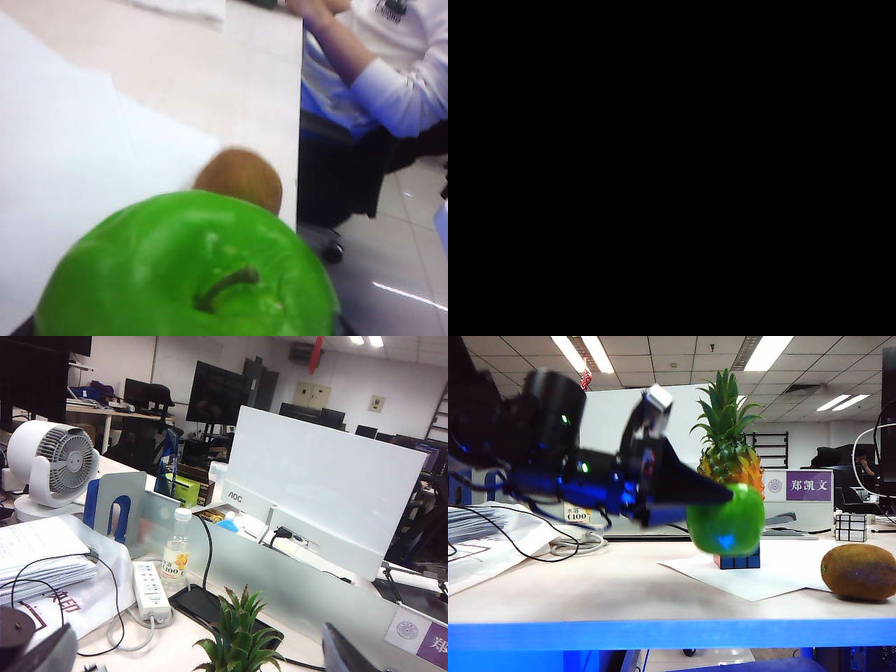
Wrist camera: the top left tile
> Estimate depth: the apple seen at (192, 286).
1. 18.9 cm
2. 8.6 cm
2.
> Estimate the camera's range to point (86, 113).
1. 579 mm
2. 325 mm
2.
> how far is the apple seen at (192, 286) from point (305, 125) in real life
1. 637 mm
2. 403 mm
1.
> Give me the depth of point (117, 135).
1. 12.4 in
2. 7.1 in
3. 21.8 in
1.
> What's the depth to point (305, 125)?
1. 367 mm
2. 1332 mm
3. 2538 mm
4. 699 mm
4.
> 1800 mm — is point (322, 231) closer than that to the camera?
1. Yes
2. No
1.
